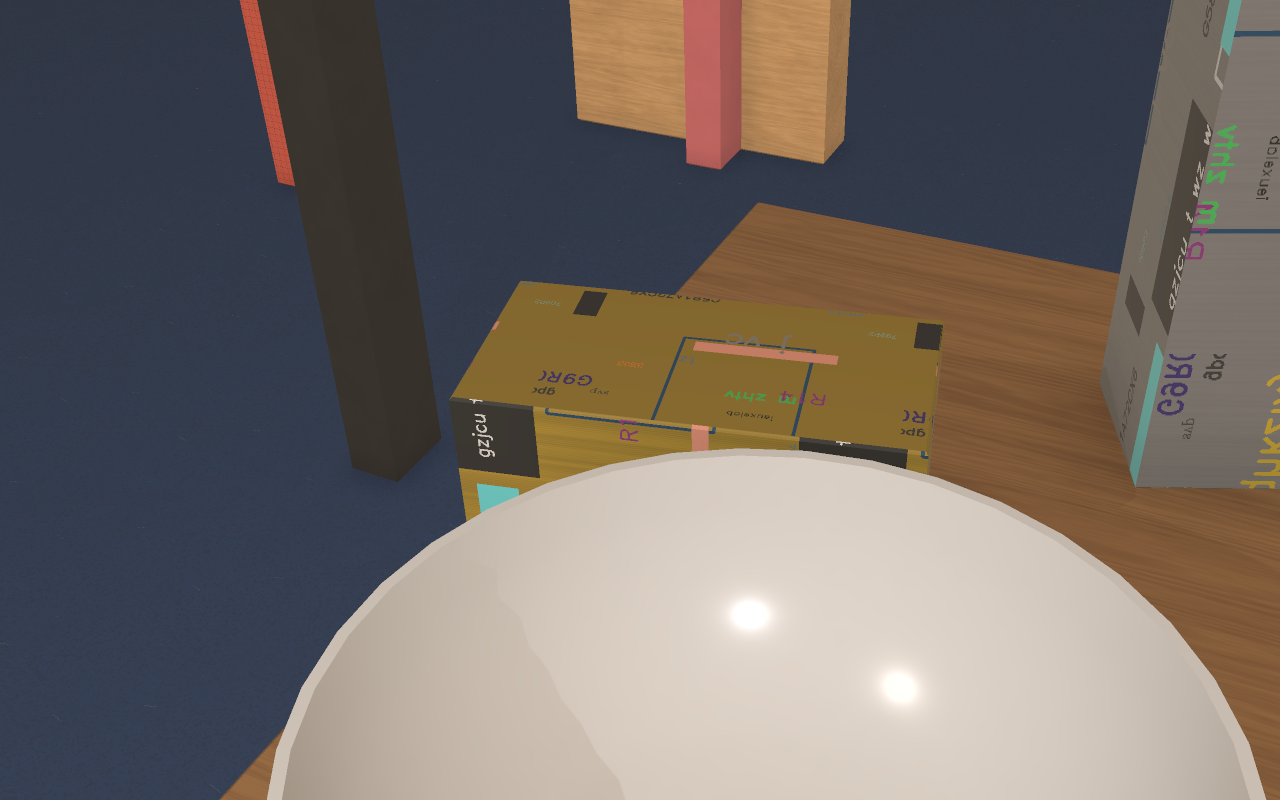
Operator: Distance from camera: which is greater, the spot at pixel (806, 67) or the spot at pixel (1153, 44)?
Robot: the spot at pixel (1153, 44)
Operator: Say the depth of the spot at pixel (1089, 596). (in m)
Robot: around 0.32 metres
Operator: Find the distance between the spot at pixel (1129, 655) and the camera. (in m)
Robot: around 0.31 metres
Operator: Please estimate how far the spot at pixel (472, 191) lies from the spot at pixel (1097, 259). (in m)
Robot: around 1.04 metres
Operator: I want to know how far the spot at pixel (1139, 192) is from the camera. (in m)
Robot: around 0.45 metres
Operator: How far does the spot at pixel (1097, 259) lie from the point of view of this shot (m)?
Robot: around 2.15 metres
